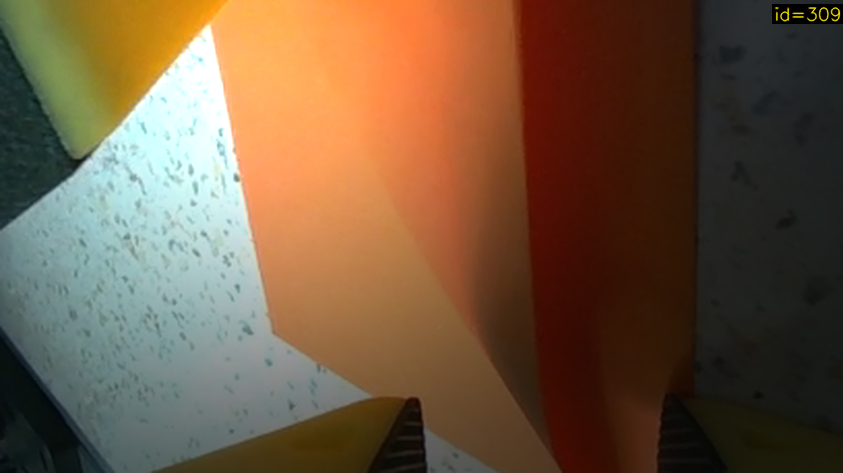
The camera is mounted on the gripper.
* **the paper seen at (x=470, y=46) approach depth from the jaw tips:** 1.9cm
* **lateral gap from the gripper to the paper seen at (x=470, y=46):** Left 0.9cm
